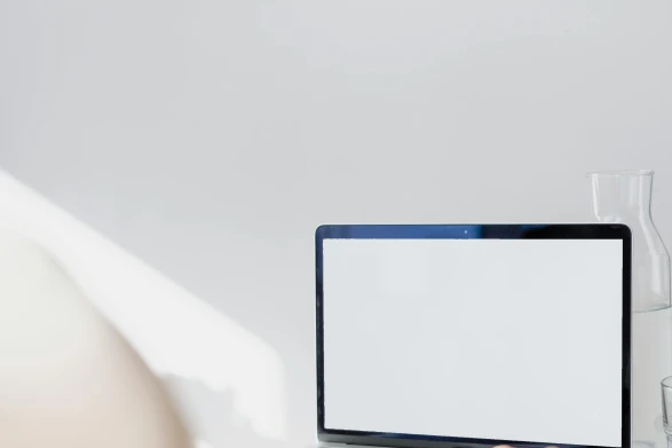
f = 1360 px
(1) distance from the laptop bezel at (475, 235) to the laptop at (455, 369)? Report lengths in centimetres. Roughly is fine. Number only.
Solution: 13
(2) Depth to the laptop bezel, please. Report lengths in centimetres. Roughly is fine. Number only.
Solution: 124
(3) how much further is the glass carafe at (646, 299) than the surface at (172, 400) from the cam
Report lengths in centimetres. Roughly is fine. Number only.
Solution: 65
